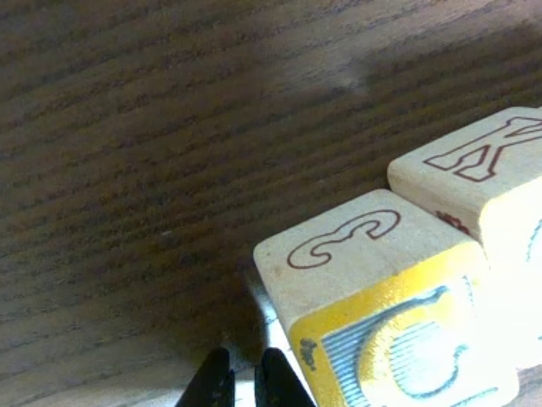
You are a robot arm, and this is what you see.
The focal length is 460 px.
How much distance separates the camera from the point at <127, 298>? Roughly is fine. Write numbers in words. Answer: Nine centimetres
The point at <426, 199> is how far from the camera? Roughly is fine. Write numbers in words. Answer: Eight centimetres
Give the depth of the point at <352, 127> relative to the camera. Roughly is fine. Write numbers in words. Answer: Nine centimetres
What's the depth to the point at <327, 20>? Roughly is fine. Write numbers in words. Answer: Eight centimetres
What depth does the camera see the point at <376, 69> at? Roughly is fine. Write numbers in words. Answer: Nine centimetres
